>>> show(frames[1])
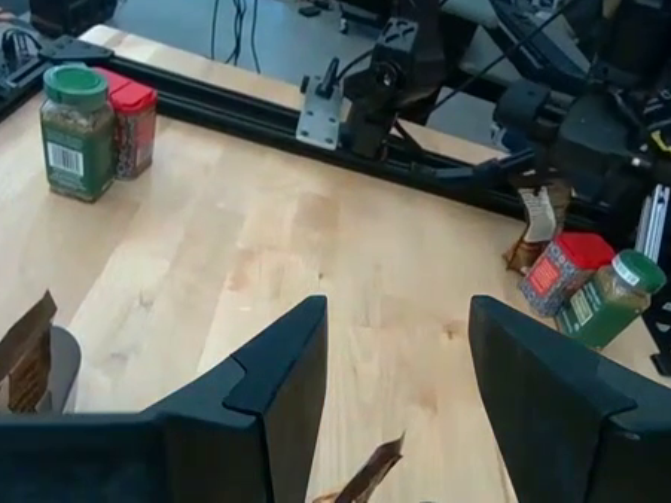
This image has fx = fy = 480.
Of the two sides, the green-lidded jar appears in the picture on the left.
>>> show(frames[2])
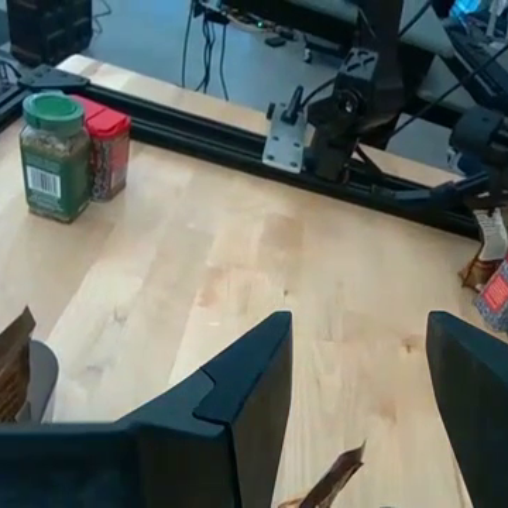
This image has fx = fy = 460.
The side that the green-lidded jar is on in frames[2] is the left.
